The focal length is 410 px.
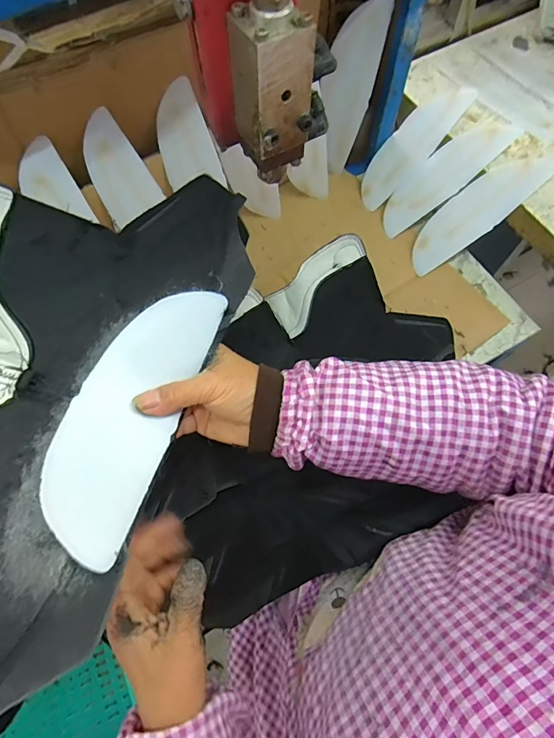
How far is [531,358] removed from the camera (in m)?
1.315

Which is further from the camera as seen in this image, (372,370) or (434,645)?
(372,370)

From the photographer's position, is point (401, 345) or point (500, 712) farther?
point (401, 345)

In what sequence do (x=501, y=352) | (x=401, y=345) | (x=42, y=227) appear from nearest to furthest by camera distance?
(x=42, y=227), (x=401, y=345), (x=501, y=352)

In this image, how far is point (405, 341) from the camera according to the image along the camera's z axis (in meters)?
0.488

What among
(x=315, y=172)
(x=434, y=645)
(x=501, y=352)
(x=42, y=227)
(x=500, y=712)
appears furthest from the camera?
(x=315, y=172)

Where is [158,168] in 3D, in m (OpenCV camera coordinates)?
(-0.159, -0.268, 0.540)

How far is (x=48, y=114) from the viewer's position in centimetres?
44.4

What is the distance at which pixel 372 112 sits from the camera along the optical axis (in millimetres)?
612

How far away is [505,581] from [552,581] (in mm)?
28

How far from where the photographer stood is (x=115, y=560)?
21.6 centimetres

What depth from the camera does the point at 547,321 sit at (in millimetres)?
1375

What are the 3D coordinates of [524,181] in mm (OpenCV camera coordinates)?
(348, -265, 581)

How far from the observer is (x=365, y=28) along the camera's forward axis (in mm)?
531

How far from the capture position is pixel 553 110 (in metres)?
0.647

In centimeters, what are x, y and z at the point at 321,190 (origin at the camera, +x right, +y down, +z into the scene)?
(7.0, -28.5, 64.9)

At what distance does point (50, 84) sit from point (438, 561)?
0.580 m

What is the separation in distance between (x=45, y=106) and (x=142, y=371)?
1.146ft

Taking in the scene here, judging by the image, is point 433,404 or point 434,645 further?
point 433,404

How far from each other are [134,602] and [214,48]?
1.160 feet

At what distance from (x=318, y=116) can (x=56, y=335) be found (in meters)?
0.240

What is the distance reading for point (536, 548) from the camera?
9.59 inches

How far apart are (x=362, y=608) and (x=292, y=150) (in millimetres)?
325
